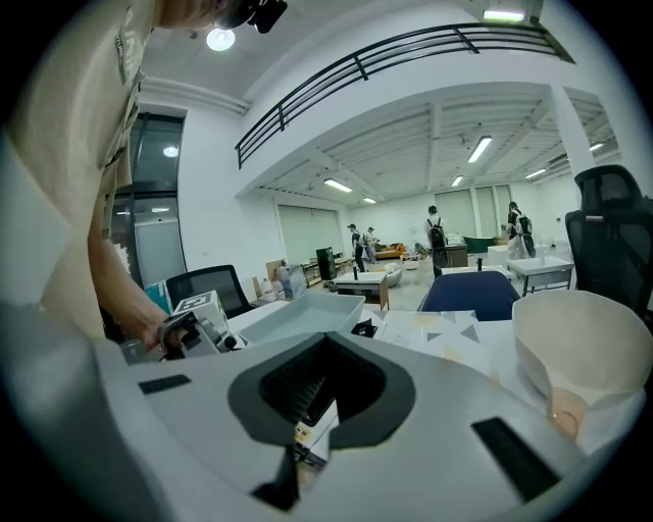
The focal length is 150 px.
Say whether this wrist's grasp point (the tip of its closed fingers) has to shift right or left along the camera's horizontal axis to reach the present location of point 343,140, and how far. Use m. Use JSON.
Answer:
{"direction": "right", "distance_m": 0.283}

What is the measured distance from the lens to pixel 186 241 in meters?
2.239

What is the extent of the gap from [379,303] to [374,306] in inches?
4.46

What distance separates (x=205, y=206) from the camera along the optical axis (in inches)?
99.04

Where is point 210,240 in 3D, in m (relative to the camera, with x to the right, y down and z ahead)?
(-2.289, -0.335, 2.626)

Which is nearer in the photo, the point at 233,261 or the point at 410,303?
the point at 410,303

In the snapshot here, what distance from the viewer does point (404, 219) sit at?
18.123 ft

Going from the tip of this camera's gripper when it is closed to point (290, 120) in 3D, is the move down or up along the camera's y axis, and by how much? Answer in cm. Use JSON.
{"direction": "up", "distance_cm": 226.6}

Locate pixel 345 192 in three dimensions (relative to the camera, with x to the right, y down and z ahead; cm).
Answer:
(65.2, -223.2, 504.5)

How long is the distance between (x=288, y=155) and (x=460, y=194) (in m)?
6.065

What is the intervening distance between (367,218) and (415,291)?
3983mm

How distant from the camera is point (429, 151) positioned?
8.136ft

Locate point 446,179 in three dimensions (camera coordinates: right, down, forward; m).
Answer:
(3.826, -2.462, 3.878)

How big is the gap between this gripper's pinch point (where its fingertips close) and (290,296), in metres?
3.705

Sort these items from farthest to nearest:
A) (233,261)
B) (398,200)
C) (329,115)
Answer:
(398,200) → (233,261) → (329,115)

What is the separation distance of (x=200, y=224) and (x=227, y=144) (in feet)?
6.593

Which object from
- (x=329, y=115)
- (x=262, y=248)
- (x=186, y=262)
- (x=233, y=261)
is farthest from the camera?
(x=262, y=248)

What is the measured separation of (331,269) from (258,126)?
164.37 inches

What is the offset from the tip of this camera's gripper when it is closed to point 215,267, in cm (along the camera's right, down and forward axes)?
(-77.7, 2.3, 85.0)

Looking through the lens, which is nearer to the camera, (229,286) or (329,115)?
(229,286)

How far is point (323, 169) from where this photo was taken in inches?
123.97

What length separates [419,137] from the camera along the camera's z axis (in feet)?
6.699

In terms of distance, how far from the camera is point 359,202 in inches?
236.69

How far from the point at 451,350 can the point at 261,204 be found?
4.102 m

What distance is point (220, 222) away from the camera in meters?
2.789

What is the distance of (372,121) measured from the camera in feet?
5.602

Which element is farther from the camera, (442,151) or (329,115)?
(442,151)
